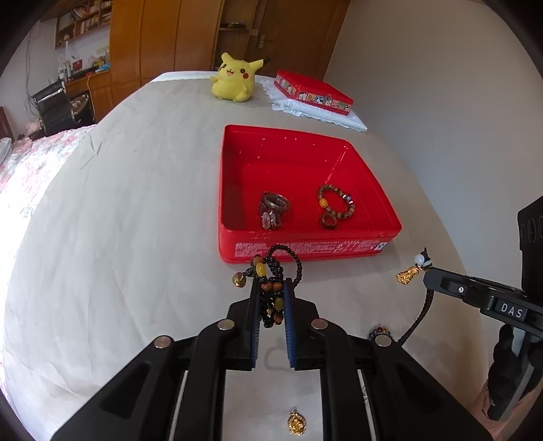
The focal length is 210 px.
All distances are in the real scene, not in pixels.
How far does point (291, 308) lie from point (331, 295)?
0.183 metres

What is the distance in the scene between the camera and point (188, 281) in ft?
0.740

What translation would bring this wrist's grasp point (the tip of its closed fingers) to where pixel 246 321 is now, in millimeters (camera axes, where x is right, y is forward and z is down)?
(-11, -45, 5)

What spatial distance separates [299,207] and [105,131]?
527mm

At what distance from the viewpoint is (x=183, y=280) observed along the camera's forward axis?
0.225 metres

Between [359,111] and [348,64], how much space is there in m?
0.678

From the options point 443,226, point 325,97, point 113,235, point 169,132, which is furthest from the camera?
point 325,97

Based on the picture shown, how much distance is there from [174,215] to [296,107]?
0.512 metres

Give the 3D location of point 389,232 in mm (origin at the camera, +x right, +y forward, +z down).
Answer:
(160, 252, 3)

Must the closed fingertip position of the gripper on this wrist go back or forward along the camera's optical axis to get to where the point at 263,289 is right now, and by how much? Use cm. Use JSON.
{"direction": "back", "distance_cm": 1.8}

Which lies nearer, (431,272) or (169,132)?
(431,272)

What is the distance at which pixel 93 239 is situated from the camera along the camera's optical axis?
21.8cm

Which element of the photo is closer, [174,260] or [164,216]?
[174,260]

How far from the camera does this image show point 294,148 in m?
0.385

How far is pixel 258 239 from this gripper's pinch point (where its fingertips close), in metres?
0.089

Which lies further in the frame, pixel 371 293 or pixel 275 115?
pixel 275 115

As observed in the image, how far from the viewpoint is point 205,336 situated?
7.2 centimetres

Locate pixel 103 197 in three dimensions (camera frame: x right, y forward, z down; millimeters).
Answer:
(-279, 260, -55)

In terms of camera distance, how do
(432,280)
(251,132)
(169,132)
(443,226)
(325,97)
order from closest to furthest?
(432,280) < (251,132) < (169,132) < (443,226) < (325,97)

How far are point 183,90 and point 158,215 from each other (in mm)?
586

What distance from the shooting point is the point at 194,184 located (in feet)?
1.032

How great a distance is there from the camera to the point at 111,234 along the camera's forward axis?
0.756 feet

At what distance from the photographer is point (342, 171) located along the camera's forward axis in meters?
0.410

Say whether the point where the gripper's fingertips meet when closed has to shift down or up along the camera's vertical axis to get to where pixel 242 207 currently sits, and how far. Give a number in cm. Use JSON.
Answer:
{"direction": "up", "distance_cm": 7.0}

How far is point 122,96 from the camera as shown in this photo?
139.4cm

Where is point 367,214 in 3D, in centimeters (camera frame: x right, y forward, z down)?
(17.2, 34.4, -3.0)

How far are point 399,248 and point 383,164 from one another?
312 mm
